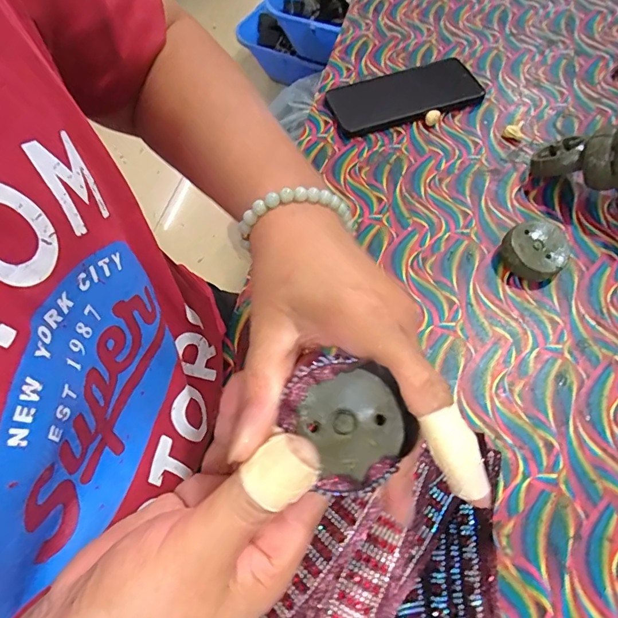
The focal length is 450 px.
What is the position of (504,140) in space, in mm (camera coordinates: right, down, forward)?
(203, -175, 463)

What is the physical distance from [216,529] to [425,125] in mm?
453

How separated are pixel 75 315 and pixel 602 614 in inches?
13.38

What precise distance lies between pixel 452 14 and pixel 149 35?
1.598 ft

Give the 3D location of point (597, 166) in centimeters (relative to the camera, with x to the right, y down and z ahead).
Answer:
(24.5, -12.1, 37.9)

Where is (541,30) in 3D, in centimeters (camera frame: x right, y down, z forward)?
(29.8, -35.7, 57.2)

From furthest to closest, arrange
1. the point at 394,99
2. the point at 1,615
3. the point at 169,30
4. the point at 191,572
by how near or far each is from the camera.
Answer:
the point at 394,99 > the point at 169,30 > the point at 1,615 > the point at 191,572

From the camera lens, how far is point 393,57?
55.7 centimetres

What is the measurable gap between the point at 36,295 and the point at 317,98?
1.410ft

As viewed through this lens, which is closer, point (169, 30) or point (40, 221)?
point (40, 221)

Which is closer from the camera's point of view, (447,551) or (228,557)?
(228,557)

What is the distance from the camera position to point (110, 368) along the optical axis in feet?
0.784

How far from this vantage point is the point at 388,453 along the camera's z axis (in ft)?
0.569

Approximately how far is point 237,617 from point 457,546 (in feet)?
0.490

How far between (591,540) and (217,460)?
0.798 ft

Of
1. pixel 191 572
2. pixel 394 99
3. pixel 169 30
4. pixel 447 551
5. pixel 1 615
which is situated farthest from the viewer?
pixel 394 99

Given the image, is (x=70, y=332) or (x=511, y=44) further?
(x=511, y=44)

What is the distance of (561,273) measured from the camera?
14.90 inches

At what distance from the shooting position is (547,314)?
36.4cm

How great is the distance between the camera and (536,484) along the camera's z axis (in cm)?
30.2

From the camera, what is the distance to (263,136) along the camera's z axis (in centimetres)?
26.6

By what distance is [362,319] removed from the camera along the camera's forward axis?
0.184m

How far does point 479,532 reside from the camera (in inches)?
10.33
